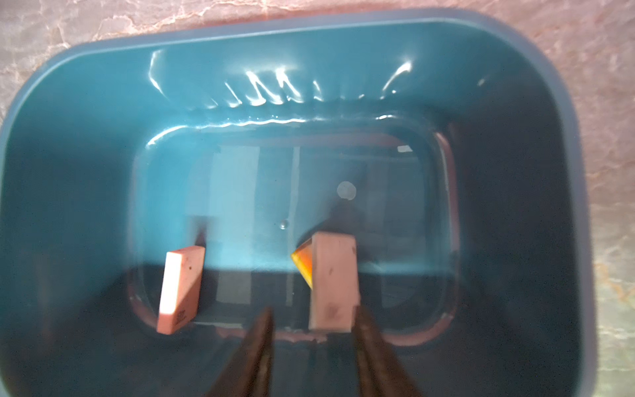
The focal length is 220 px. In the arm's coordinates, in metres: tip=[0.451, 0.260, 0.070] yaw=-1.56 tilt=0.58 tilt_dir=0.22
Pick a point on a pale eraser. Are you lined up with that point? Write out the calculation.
Pale eraser: pixel (338, 312)
Going straight down, the gripper lands at: (319, 305)
Offset right in the image ≈ 0.010 m
Offset up in the image ≈ -0.002 m
Image right, in the arm's axes = (cos(yaw), sin(yaw)) = (cos(-1.56), sin(-1.56)) = (0.011, -1.000)
Image up, in the arm's axes = (-sin(yaw), cos(yaw)) = (1.000, 0.011)
Move = offset right * image right + offset up * image up = 0.010 * (0.011, -1.000) + (-0.002) * (1.000, 0.011) = (-0.002, -0.010) m
New position = tip + move = (0.451, 0.260) + (-0.002, -0.010) = (0.449, 0.250) m
Distance to move = sqrt((-0.002)^2 + (-0.010)^2) = 0.010 m
Lined up (within 0.02 m)? 0.010 < 0.02, so yes
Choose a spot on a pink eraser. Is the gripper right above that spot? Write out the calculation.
Pink eraser: pixel (184, 261)
Going straight down, the gripper lands at: (319, 305)
Offset right in the image ≈ -0.084 m
Offset up in the image ≈ 0.016 m
Image right, in the arm's axes = (cos(yaw), sin(yaw)) = (cos(-1.56), sin(-1.56)) = (0.011, -1.000)
Image up, in the arm's axes = (-sin(yaw), cos(yaw)) = (1.000, 0.011)
Move = offset right * image right + offset up * image up = -0.084 * (0.011, -1.000) + 0.016 * (1.000, 0.011) = (0.015, 0.084) m
New position = tip + move = (0.451, 0.260) + (0.015, 0.084) = (0.466, 0.344) m
Distance to move = sqrt(0.015^2 + 0.084^2) = 0.085 m
Lined up (within 0.02 m)? 0.085 >= 0.02, so no
